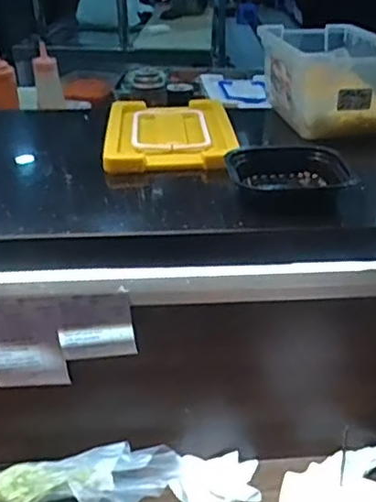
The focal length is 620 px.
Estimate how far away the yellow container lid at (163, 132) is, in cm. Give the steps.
Edges: (103, 145), (239, 141)
Actual size ~ 18.5 cm
Apparent size = sqrt((239 - 103)**2 + (145 - 141)**2) = 136 px
Distance = focal length * actual size / apparent size = 620 * 18.5 / 136 = 84.3 cm
